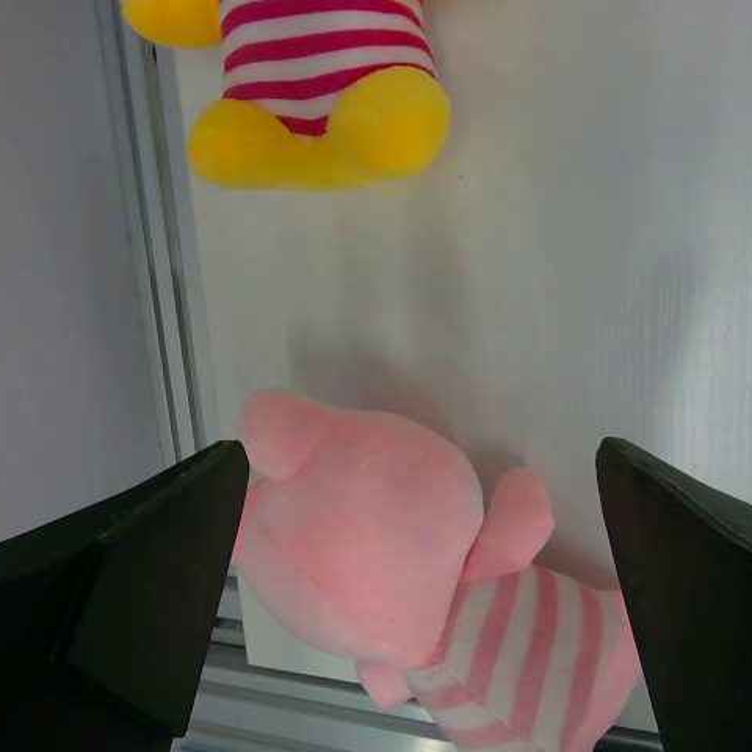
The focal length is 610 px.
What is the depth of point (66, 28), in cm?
31.9
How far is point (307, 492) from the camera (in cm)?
22.7
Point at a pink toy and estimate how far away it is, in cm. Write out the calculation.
Location: (370, 549)
Edges: (256, 483), (633, 682)
Apparent size = √((633 - 256)² + (682 - 483)²) = 426 px
True size ≈ 16.6 cm
Distance from the camera = focal length · true size / apparent size = 610 · 16.6 / 426 = 23.8 cm
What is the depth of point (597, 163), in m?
0.244
